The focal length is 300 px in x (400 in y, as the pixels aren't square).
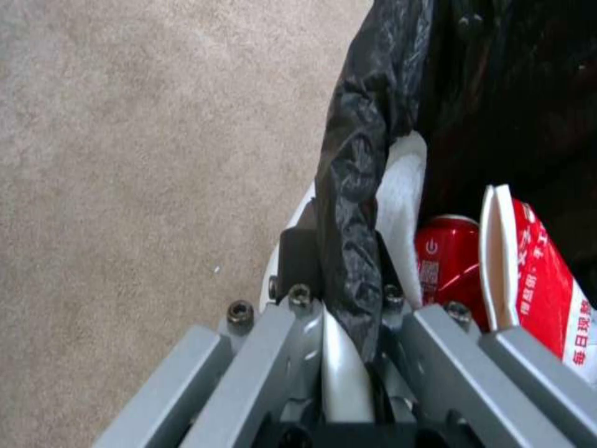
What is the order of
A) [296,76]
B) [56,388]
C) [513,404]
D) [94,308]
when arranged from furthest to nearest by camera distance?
[296,76] → [94,308] → [56,388] → [513,404]

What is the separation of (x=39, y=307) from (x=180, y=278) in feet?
0.485

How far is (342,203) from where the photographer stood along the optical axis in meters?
0.092

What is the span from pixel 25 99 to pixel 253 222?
32.5 cm

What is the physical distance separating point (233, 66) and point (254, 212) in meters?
0.231

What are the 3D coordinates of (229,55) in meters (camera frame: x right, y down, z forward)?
(-0.130, -0.237, 0.576)

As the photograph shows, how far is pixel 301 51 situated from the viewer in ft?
2.202

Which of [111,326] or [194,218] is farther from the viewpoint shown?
[194,218]

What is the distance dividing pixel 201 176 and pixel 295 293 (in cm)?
40.6

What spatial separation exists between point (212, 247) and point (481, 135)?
349mm

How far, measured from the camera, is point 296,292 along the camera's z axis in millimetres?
94

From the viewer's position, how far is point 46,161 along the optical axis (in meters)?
0.386

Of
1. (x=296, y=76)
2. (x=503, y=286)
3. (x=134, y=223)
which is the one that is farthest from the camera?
(x=296, y=76)

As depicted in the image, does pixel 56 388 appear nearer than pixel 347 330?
No

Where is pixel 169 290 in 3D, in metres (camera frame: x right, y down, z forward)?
(-0.167, 0.067, 0.393)

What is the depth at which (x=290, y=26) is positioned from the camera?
2.261ft

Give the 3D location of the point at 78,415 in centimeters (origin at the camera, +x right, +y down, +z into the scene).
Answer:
(-23.1, 15.2, 31.6)

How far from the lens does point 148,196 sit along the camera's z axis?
0.423 metres

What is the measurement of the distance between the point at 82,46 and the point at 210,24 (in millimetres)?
220

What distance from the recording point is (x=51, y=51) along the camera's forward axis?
1.442 ft

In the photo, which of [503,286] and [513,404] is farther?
[503,286]

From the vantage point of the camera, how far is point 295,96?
0.612 metres

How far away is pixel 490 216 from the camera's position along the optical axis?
152mm
